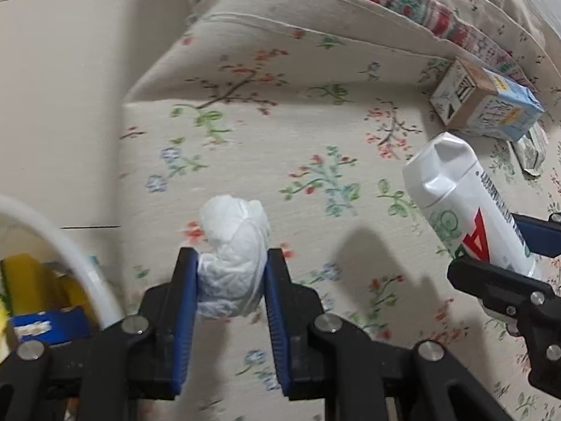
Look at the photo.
In standard pixel coordinates, does the crushed white plastic bottle near (447, 181) have a smaller x-coordinate than the white tissue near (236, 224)?
No
If you flipped this picture across its horizontal axis, on which side of the crushed white plastic bottle near (447, 181) would the white tissue be: left or right?
Left
